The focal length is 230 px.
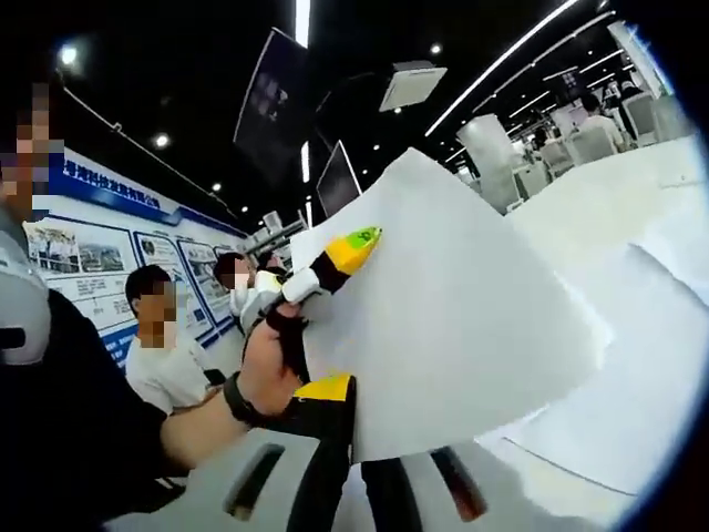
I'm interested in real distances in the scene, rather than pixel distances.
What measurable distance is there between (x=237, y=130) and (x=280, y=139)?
298mm

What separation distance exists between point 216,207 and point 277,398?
455.5cm

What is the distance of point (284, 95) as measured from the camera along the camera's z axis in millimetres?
574

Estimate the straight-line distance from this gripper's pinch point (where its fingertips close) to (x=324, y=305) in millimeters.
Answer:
91

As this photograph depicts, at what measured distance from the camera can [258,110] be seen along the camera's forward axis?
664 mm

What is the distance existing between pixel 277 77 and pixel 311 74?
14.9 centimetres

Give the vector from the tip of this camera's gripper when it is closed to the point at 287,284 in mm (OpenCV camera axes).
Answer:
(-72, -42, 74)

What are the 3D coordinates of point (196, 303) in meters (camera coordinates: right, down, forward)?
(-1.604, 0.343, 1.949)

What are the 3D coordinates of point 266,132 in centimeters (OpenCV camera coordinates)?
(-33.6, -51.9, 72.8)

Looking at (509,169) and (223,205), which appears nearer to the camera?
(509,169)

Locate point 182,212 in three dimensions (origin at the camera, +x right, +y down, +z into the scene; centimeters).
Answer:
(-231.3, -76.3, 242.5)

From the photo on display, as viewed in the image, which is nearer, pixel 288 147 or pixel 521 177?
pixel 288 147

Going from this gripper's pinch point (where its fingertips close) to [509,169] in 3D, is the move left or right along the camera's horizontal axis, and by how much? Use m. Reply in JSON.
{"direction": "right", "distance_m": 1.437}

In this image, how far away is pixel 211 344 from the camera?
186.5 centimetres

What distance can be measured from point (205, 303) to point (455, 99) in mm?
5348

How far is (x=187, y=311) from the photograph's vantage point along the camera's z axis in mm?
1728

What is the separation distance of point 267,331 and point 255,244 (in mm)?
4697

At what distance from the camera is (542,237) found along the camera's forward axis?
10.58 inches

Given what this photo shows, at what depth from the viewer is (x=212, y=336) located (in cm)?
194.8

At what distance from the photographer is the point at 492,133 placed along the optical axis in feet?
15.729

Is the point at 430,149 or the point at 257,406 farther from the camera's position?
the point at 430,149

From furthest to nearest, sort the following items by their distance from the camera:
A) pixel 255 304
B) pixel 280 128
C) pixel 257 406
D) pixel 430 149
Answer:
pixel 430 149, pixel 280 128, pixel 255 304, pixel 257 406

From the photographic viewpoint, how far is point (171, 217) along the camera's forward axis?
6.816 feet

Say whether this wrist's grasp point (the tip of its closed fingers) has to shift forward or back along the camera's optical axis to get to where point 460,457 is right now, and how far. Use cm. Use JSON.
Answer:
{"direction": "back", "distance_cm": 7.6}

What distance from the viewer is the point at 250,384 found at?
0.191 metres

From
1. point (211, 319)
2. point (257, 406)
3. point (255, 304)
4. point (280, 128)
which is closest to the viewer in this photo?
point (257, 406)

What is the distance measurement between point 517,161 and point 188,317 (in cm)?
738.5
